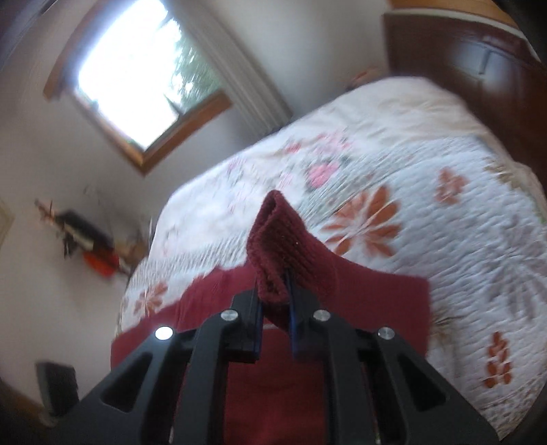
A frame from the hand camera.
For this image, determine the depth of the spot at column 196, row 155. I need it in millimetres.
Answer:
1904 mm
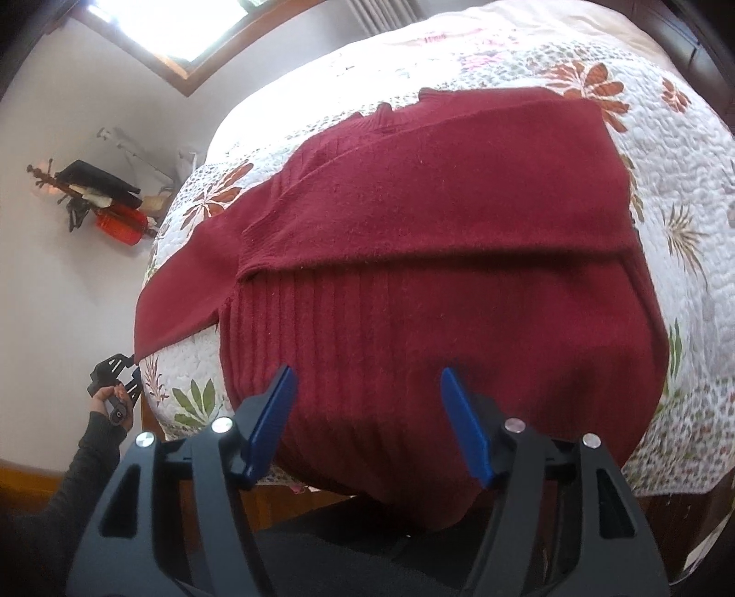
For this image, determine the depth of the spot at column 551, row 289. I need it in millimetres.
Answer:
175 mm
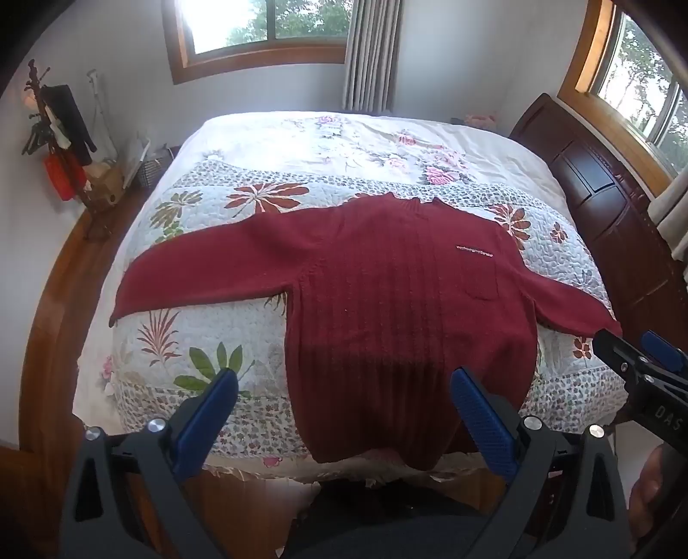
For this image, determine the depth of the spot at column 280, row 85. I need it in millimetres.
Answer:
1439 mm
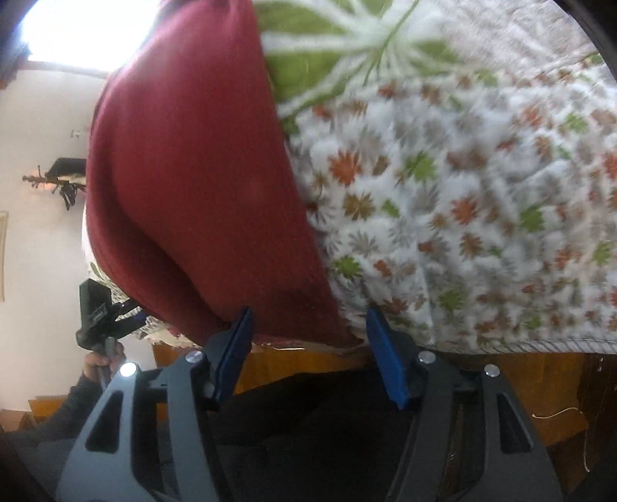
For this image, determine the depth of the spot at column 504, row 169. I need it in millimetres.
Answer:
76 mm
